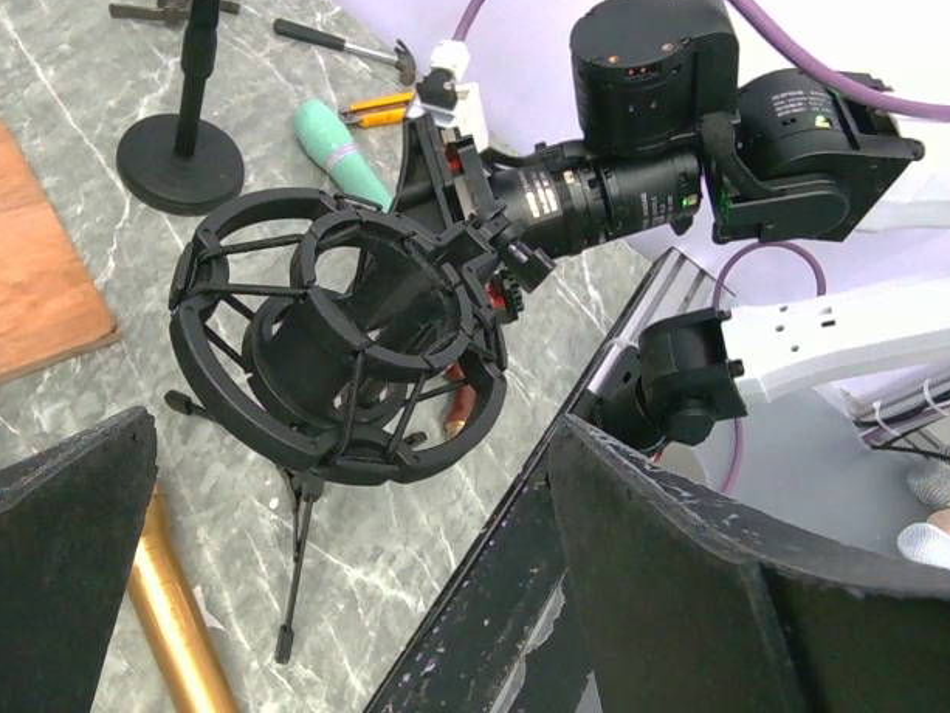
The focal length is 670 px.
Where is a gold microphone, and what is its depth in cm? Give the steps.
Position in the image: (160, 592)
Endpoints: (140, 618), (194, 599)
Size in the image = sqrt((194 - 140)^2 + (618 - 599)^2) = 57 px
Actual size: about 3.2 cm
Distance from the camera = focal length * actual size / size in the image = 670 * 3.2 / 57 = 37.6 cm
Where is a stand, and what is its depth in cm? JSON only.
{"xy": [177, 155], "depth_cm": 58.2}
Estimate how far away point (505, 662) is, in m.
0.474
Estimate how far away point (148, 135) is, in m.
0.585
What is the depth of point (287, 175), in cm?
64.0
